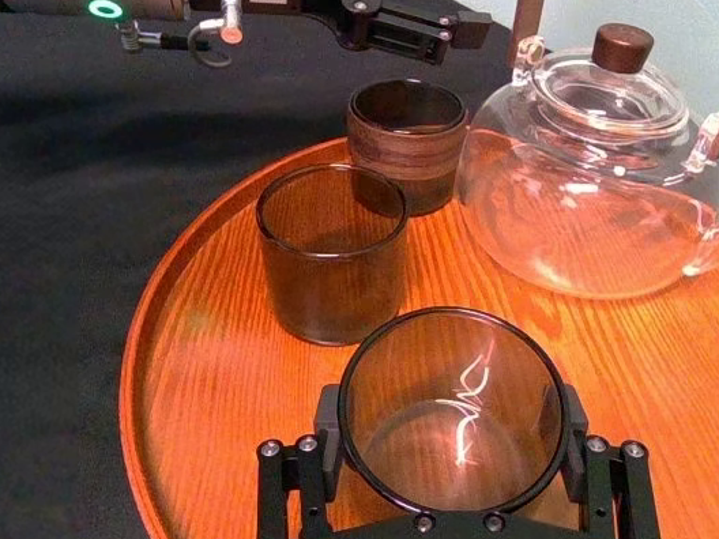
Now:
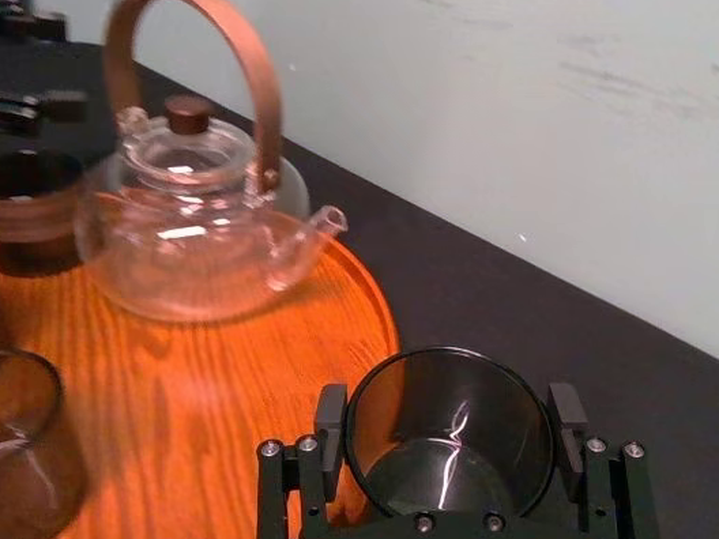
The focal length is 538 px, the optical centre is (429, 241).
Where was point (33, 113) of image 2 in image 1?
[446, 35]
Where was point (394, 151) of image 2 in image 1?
out of view
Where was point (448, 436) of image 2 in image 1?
out of view
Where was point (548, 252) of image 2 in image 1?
out of view
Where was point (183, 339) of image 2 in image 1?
[571, 316]
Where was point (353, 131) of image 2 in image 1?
[707, 78]
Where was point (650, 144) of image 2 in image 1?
out of view
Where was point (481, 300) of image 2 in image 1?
out of view
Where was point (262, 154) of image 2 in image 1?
out of view
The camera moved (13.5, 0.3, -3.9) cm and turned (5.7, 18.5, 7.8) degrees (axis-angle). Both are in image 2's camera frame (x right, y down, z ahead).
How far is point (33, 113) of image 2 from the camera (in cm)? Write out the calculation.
Same point in image 1: (446, 35)
Lens distortion: small
Corrected for the turn = (446, 35) rotated by (-5.7, -18.5, -7.8) degrees = (245, 97)
Shift in x = 245 - 33 = 212 px
Pixels from centre = 245 - 429 = -184 px
Depth = (focal length * move right - pixels from centre * move ahead) / shift = (538 * 13.5 - (-184) * (-3.9)) / 212 = (7263 - 717.6) / 212 = 6545.4 / 212 = 30.9 cm
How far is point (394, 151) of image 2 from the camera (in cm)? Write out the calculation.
Same point in image 1: out of view, so can't triangulate
Depth by eye: about 51.3 cm
